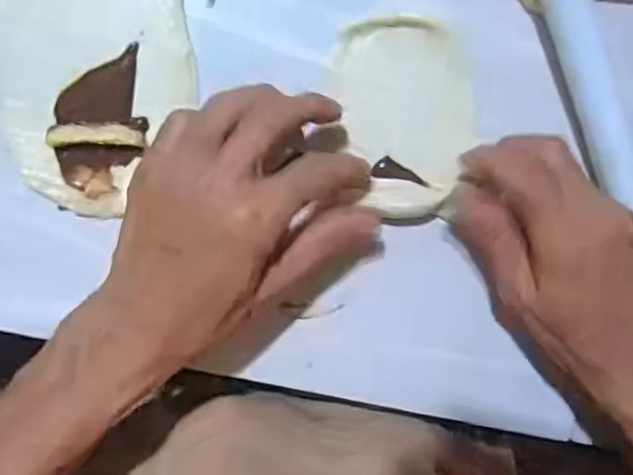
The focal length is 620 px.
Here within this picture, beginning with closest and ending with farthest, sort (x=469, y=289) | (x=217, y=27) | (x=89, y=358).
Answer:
(x=89, y=358) → (x=217, y=27) → (x=469, y=289)

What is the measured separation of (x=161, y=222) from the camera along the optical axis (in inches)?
11.01

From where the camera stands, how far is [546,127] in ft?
1.18

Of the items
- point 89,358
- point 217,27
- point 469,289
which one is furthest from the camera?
point 469,289

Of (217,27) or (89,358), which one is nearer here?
(89,358)

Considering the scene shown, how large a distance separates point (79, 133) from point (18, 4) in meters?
0.07

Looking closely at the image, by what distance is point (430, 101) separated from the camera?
34.1 cm

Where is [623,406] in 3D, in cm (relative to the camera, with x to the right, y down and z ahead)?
(15.1, 8.2, 30.0)

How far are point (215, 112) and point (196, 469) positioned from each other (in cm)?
17.9

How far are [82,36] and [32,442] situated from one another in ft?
0.63

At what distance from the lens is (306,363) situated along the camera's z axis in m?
0.38

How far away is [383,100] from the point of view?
34.1cm

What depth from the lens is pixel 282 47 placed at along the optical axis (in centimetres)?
33.5

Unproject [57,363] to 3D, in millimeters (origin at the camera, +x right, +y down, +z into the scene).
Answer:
(-110, 52, 291)

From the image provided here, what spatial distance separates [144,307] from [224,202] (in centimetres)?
5.8

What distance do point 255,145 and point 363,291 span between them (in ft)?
0.46

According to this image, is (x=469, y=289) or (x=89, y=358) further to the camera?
(x=469, y=289)

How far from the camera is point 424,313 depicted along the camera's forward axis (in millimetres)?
393

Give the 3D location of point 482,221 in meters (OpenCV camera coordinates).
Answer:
(0.088, -0.009, 0.321)

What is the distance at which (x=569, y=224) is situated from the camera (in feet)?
0.94

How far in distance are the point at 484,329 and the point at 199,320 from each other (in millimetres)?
188

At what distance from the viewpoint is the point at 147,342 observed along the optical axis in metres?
0.29
